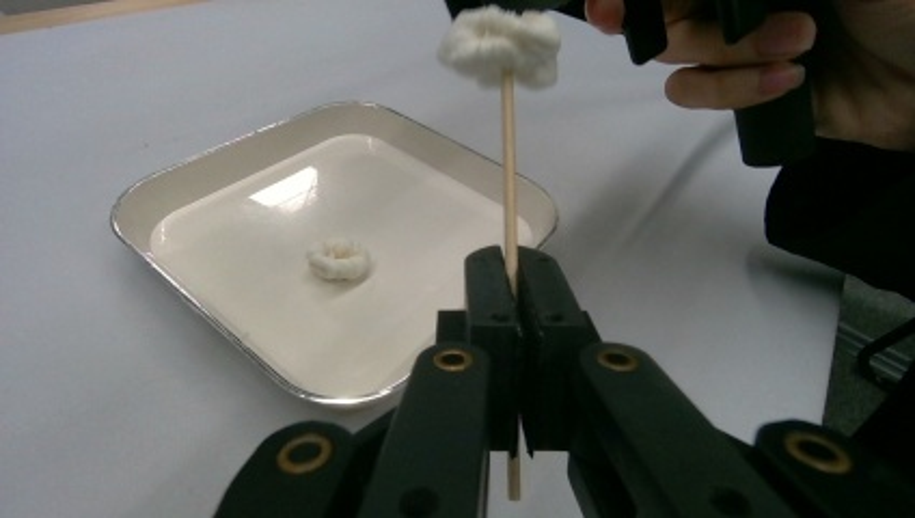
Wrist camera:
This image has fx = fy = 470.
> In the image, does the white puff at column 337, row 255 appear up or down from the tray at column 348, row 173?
Down
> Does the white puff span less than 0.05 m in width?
Yes
